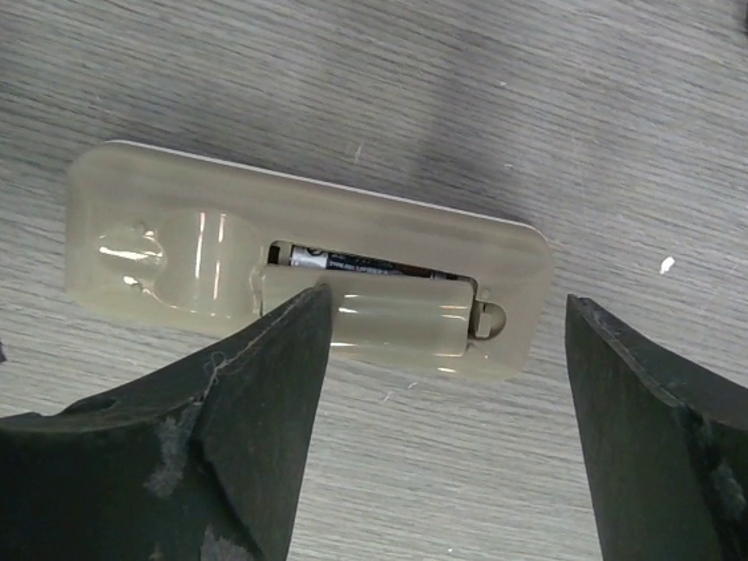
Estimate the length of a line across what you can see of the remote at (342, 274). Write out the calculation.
Physical span ≈ 12.9 cm
Endpoints: (65, 217), (538, 316)
Span in pixels = sqrt((538 - 65)^2 + (316 - 217)^2) = 483 px
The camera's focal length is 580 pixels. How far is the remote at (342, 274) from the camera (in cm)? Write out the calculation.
Depth = focal length * physical span / span in pixels = 580 * 12.9 / 483 = 15.5 cm
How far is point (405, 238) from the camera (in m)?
0.153
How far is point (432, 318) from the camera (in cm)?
15.4
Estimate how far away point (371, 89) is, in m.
0.159
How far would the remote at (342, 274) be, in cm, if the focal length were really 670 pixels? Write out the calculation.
Depth = focal length * physical span / span in pixels = 670 * 12.9 / 483 = 17.9 cm
